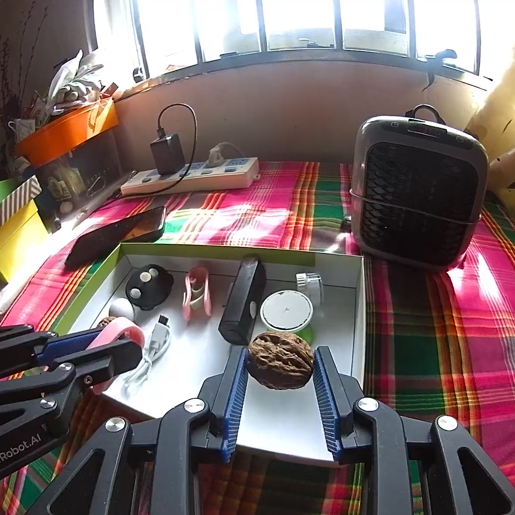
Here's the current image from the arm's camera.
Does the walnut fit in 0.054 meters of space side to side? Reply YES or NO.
YES
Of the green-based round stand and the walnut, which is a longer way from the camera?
the green-based round stand
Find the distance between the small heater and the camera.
0.177 meters
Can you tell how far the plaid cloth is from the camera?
0.170 meters
